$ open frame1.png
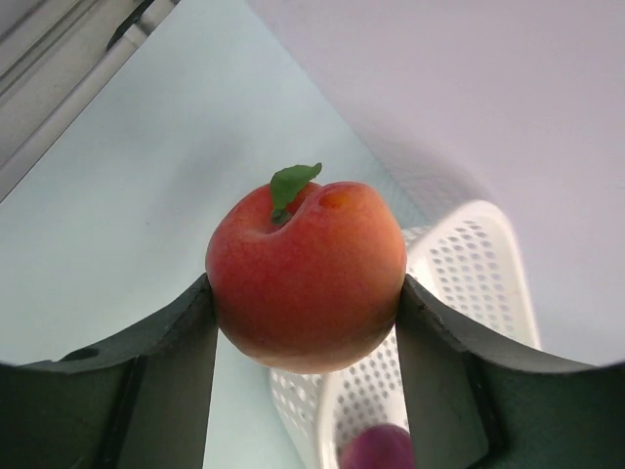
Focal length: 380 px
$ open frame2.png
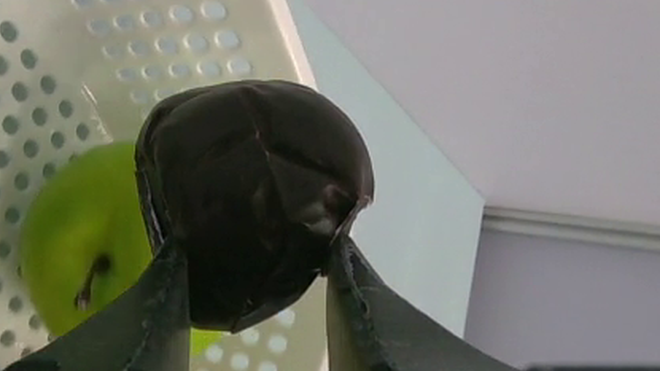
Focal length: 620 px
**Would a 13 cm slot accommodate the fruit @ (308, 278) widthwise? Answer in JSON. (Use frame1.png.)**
{"value": true}

